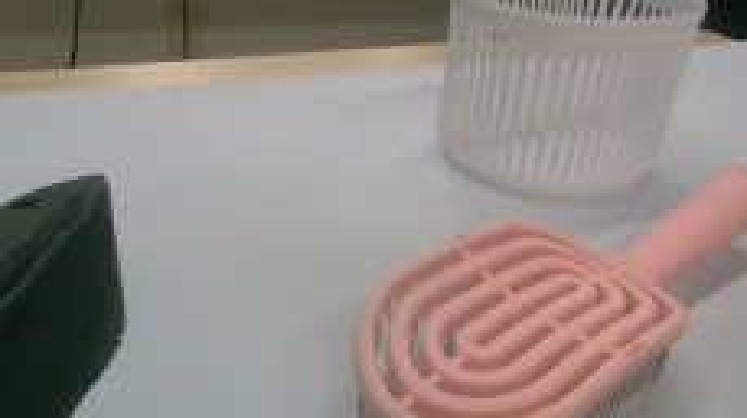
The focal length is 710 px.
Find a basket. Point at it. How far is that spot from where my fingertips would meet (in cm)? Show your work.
Where the fingertips would meet: pixel (439, 203), depth ~ 11.4 cm
Basket: pixel (569, 73), depth ~ 32.0 cm
Forward = object depth - fingertip depth = 32.0 - 11.4 = 20.6 cm
Right of the fingertips ~ 7.6 cm
Down from the fingertips ~ -4.5 cm
Distance = sqrt(forward**2 + right**2 + down**2) = sqrt(20.6**2 + 7.6**2 + (-4.5)**2) = 22.4 cm
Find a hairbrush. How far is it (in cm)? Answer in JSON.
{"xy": [520, 331], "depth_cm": 21.1}
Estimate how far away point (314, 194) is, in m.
0.339
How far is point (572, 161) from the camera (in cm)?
34.4
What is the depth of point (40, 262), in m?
0.072
